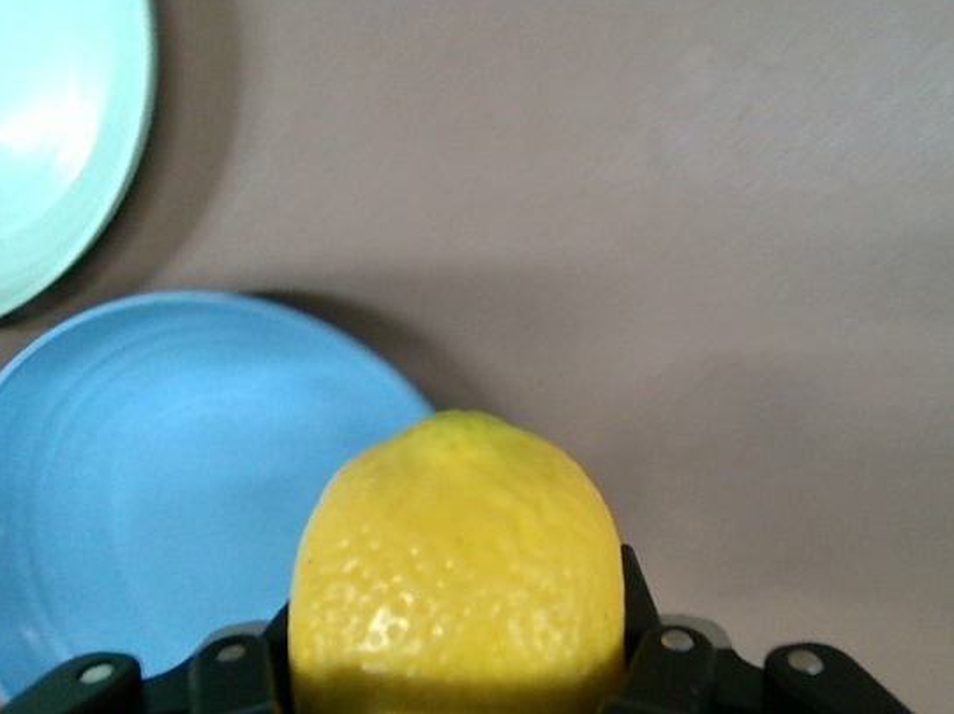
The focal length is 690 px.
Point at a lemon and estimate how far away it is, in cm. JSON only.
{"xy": [459, 612], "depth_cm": 10.4}
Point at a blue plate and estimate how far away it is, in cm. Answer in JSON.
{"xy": [150, 457], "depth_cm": 25.0}
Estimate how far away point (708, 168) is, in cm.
22.1
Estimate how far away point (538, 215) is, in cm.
22.8
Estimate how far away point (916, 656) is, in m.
0.24
